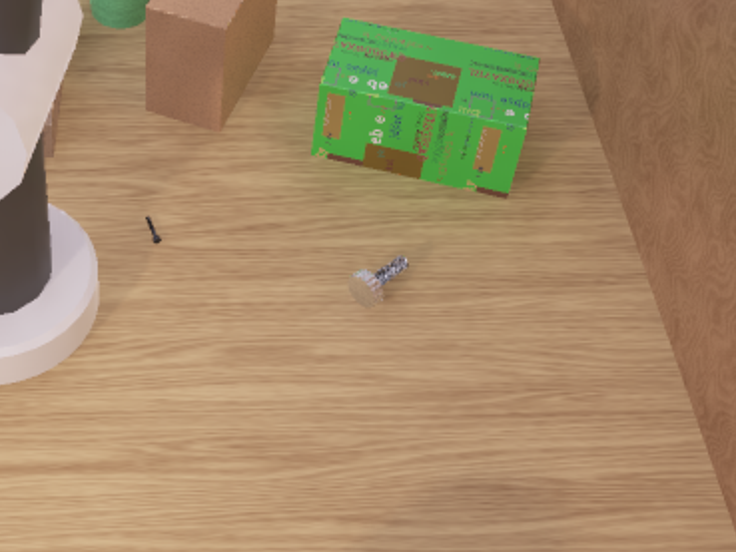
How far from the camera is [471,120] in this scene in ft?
3.004

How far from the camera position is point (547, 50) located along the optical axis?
1.071 meters

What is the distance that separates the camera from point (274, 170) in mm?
956

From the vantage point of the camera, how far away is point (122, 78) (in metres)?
0.998

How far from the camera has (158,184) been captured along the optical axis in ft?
3.067

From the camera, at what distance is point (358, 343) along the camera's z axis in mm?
868
